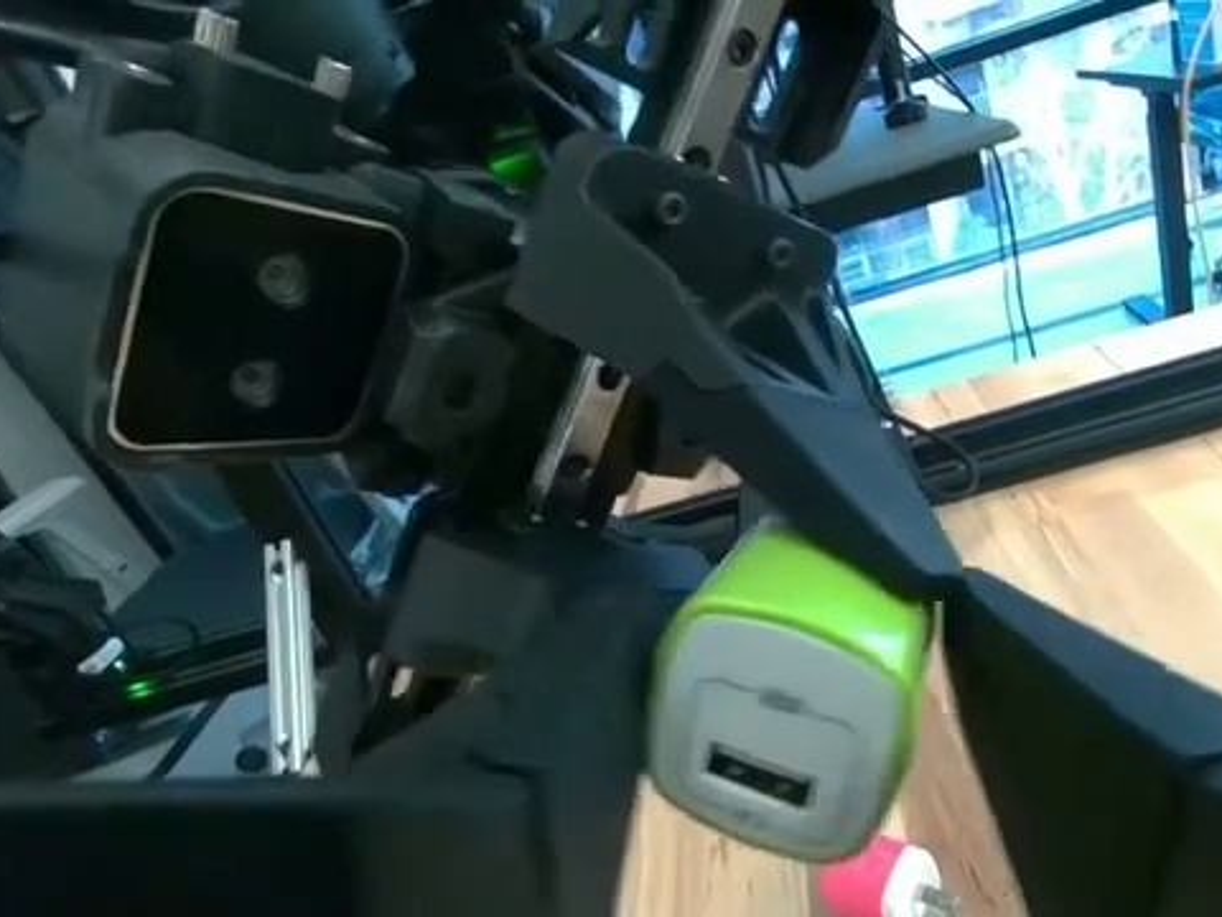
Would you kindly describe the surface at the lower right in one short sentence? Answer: It is a light brown surface with a wood-grain look.
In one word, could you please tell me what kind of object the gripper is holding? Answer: Charger
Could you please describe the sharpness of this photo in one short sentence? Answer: The photo is somewhat soft and slightly blurry.
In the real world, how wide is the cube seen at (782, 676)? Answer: Roughly 29 mm.
